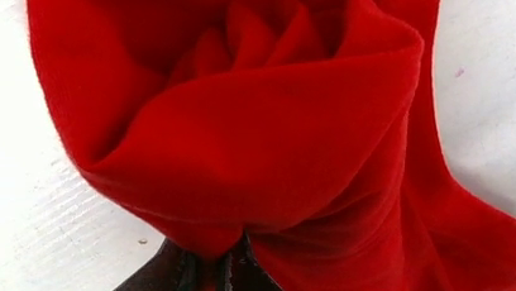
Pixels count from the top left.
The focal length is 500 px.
the red cloth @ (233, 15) approach-axis distance ahead of gripper ... 0.03 m.
